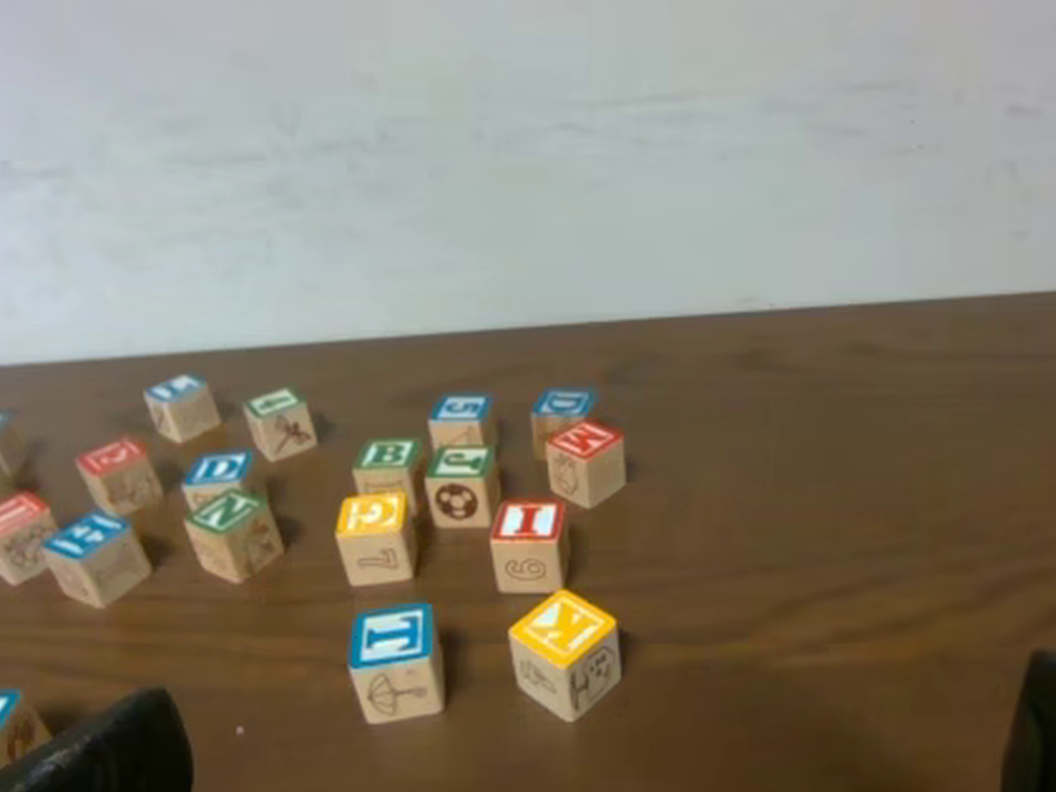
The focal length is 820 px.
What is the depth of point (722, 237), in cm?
58.8
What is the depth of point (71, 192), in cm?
57.9
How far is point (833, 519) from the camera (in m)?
0.397
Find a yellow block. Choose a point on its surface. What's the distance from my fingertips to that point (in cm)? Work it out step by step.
Where the fingertips would meet: pixel (578, 748), depth ~ 9.5 cm
Yellow block: pixel (569, 624), depth ~ 30.7 cm
Ahead = object depth - fingertip depth = 30.7 - 9.5 = 21.2 cm
Right of the fingertips ~ -0.4 cm
Down from the fingertips ~ 3.1 cm
Distance = sqrt(ahead**2 + right**2 + down**2) = sqrt(21.2**2 + (-0.4)**2 + 3.1**2) = 21.4 cm
